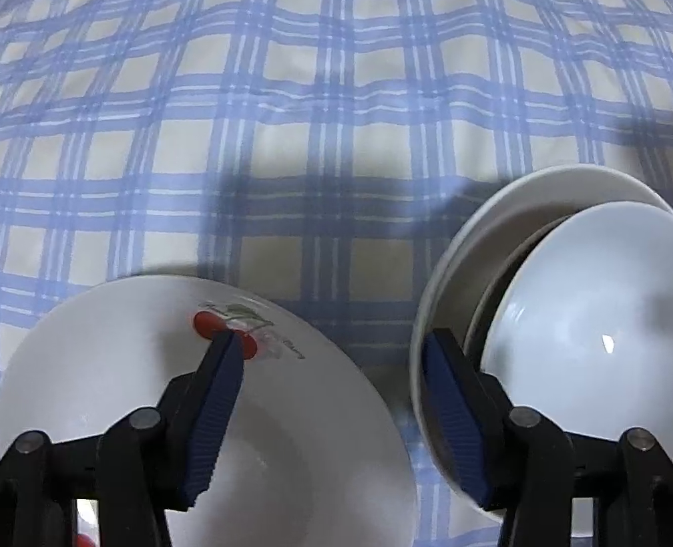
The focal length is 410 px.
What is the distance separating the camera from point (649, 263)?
0.12 meters

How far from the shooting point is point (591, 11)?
0.706 feet

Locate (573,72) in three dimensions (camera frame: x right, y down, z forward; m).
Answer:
(0.146, -0.119, 0.199)

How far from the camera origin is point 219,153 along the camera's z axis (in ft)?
0.62

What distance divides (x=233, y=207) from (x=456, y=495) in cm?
16.7

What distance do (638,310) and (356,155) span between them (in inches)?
5.73

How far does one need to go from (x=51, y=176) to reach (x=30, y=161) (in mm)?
25

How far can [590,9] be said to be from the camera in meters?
0.21

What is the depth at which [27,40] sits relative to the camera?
22.9cm

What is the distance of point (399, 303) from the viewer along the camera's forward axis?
6.99 inches

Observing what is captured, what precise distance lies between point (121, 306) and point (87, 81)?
0.17 metres

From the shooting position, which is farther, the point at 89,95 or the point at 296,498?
the point at 89,95

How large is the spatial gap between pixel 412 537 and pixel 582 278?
11.6 cm

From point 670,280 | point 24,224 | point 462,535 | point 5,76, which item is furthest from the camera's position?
point 5,76

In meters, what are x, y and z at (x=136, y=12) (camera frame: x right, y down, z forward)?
(-0.144, -0.182, 0.224)

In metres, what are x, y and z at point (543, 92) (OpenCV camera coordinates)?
(0.119, -0.100, 0.196)

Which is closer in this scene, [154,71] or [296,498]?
[296,498]

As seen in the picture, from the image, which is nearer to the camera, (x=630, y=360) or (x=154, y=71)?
(x=630, y=360)

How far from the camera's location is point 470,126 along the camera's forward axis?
18.9 centimetres

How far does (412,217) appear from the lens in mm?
184

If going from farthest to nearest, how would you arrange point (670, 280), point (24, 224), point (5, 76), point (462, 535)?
point (5, 76)
point (24, 224)
point (462, 535)
point (670, 280)

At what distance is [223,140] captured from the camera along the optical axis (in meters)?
0.19

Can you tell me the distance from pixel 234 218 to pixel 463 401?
0.14 m
